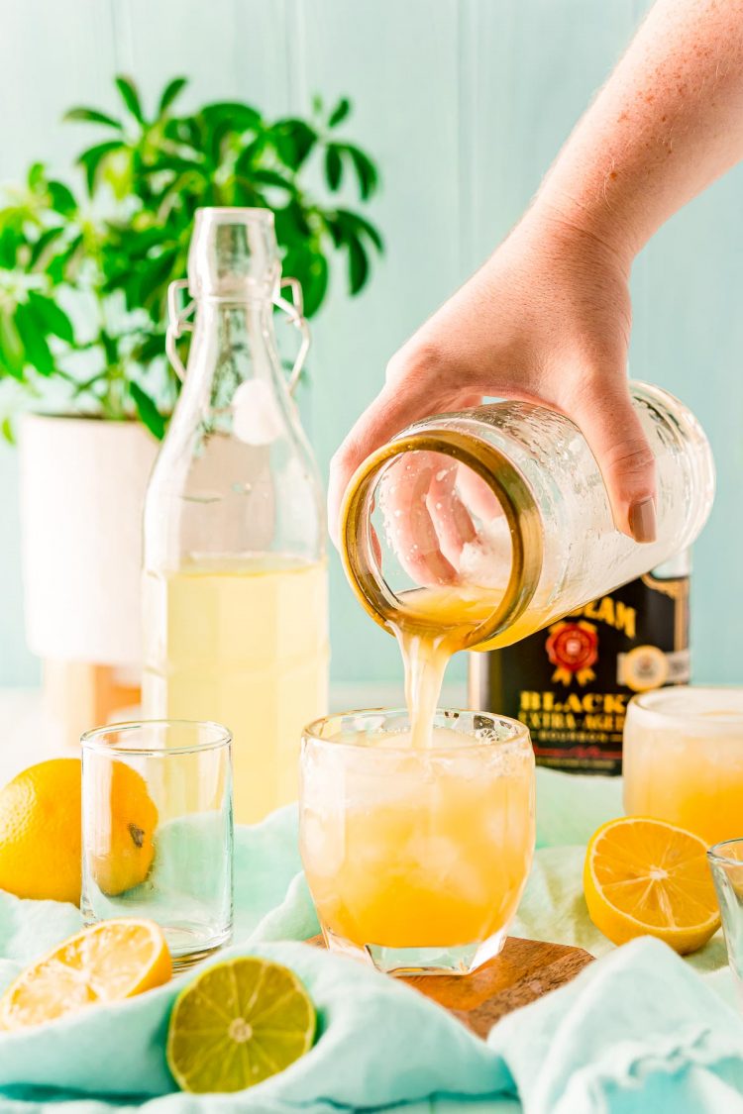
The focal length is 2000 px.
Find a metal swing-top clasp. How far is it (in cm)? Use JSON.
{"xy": [187, 324], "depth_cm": 95.2}
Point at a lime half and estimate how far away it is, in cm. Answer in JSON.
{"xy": [239, 1026], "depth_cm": 60.6}
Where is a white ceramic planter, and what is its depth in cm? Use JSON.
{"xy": [82, 537], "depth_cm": 108.4}
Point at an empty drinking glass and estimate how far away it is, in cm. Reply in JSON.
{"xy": [159, 831], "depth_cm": 69.5}
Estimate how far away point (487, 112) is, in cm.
122.2
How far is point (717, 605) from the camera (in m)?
1.265
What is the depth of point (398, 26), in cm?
122.1
